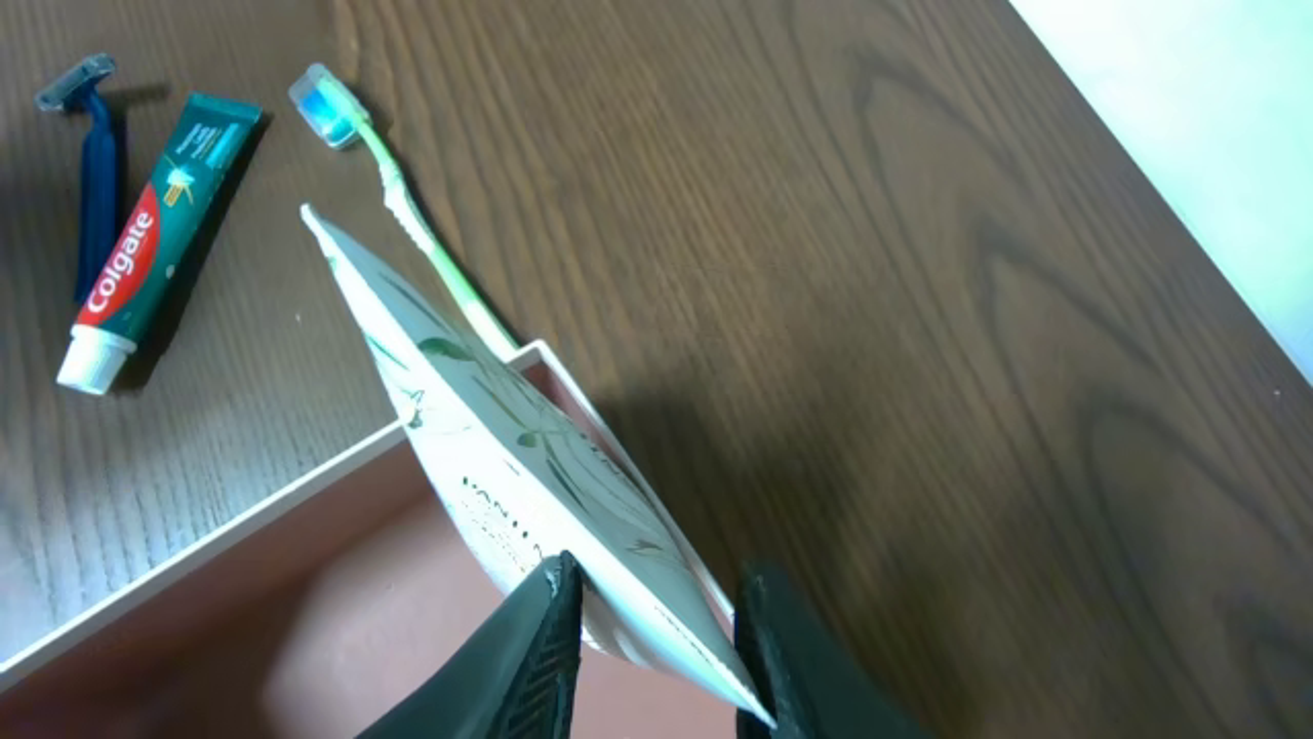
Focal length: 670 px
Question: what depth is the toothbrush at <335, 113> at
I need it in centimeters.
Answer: 30.8 centimeters.

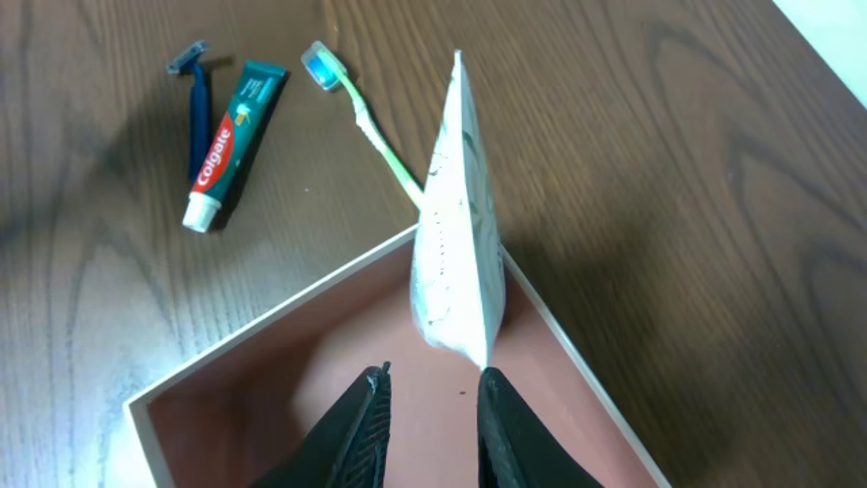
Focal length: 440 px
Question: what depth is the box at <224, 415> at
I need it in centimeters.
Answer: 27.9 centimeters.

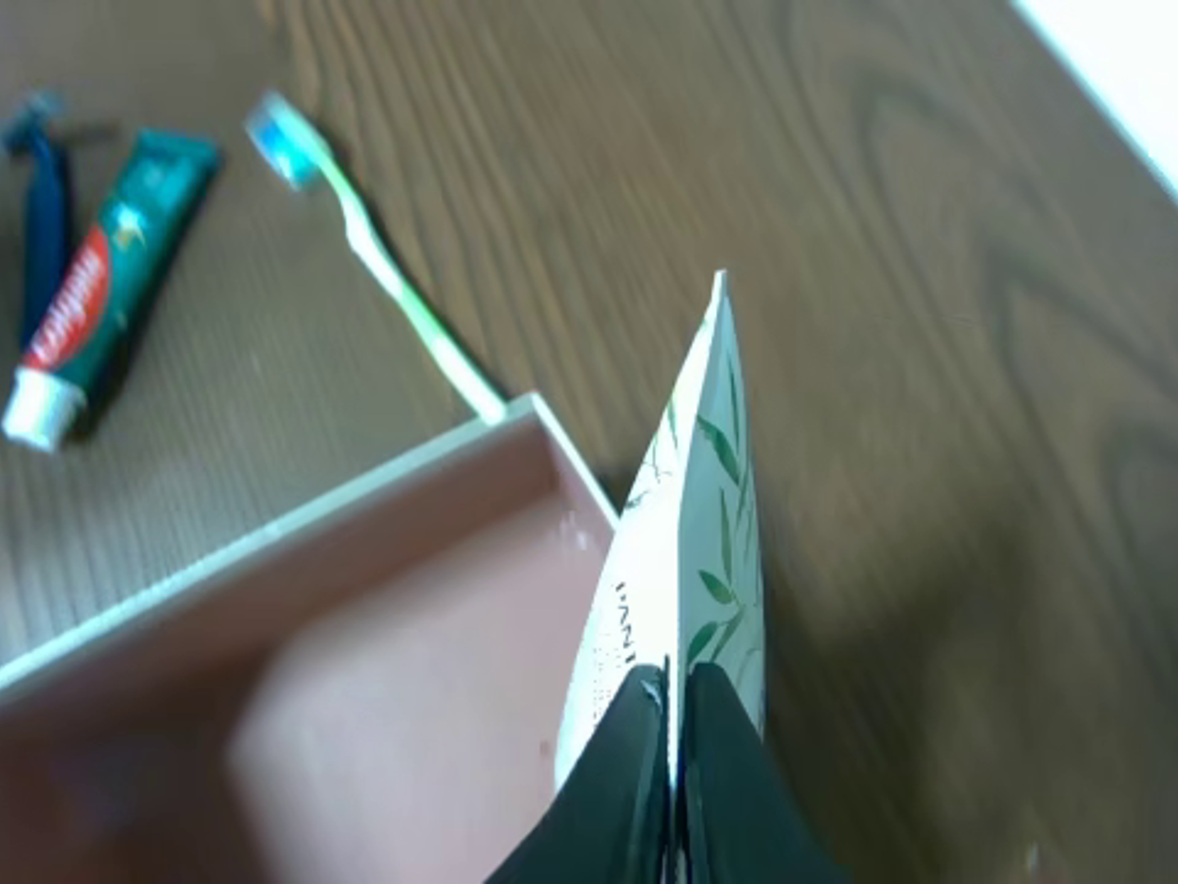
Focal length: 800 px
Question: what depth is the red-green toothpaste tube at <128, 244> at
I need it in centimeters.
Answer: 32.2 centimeters.

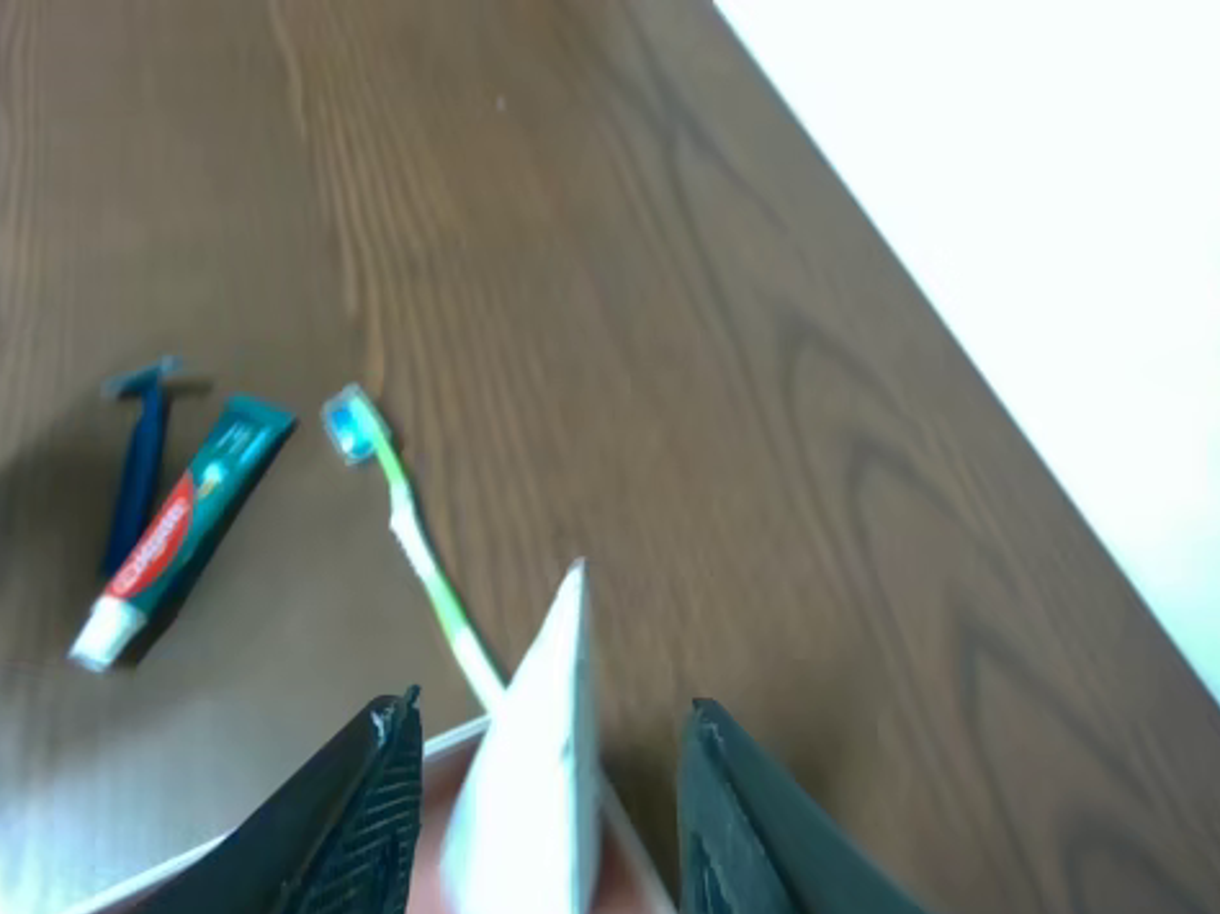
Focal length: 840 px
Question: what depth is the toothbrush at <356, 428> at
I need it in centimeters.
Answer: 42.4 centimeters.

